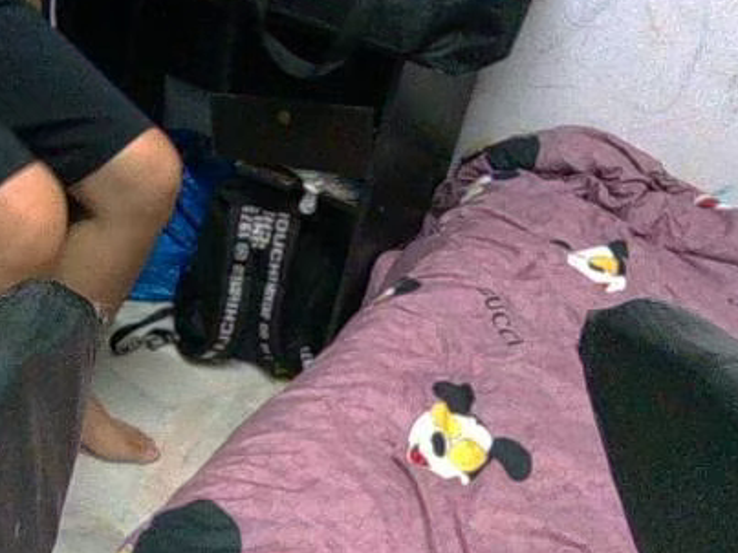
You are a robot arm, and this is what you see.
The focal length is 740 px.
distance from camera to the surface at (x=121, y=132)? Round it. About 0.9 m.
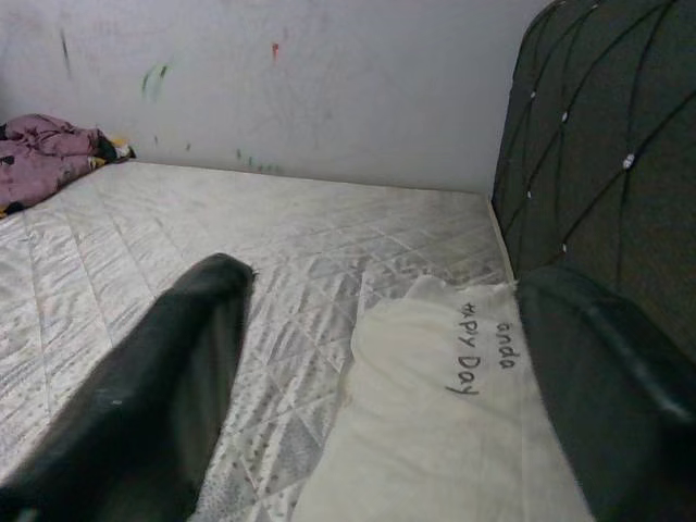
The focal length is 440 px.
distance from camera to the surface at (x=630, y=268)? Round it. About 0.5 m.
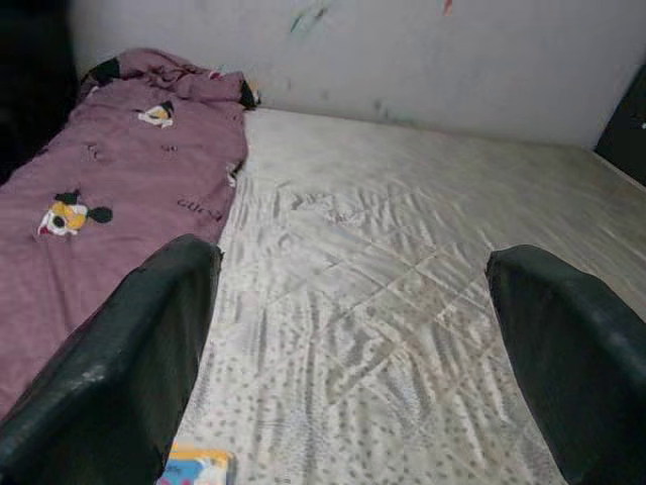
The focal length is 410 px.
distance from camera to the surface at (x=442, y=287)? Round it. About 0.7 m.
